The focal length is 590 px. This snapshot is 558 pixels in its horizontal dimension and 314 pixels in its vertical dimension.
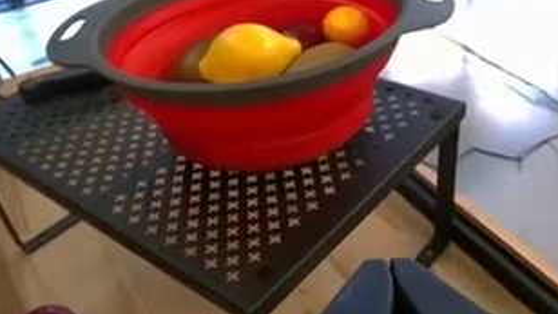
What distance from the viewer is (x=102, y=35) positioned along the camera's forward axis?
0.371m

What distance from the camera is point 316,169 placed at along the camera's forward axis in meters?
0.362

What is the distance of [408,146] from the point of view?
0.367 m

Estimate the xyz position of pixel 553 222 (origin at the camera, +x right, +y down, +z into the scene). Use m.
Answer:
(0.796, 0.188, 1.615)

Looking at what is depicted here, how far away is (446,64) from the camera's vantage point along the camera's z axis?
8.027 feet

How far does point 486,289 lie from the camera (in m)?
0.432

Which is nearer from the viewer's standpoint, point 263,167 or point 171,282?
point 263,167

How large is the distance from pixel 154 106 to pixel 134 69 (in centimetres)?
8.3

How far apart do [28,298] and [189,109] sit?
0.291 m

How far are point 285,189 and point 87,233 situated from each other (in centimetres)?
27.8

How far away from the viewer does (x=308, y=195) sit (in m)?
0.343

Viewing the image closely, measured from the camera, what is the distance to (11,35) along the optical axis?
10.951 ft

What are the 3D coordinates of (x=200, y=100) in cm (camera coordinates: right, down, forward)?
(-3.8, -2.7, 29.6)

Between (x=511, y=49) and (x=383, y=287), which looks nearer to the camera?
(x=383, y=287)

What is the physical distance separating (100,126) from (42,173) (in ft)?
0.194

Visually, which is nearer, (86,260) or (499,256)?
(499,256)

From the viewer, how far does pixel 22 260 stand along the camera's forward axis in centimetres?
54.0

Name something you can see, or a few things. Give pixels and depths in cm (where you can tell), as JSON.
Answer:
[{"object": "black mesh stand", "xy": [240, 215]}, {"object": "lemon", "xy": [247, 51], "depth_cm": 36.0}, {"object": "red bowl", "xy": [276, 88], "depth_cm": 28.9}]
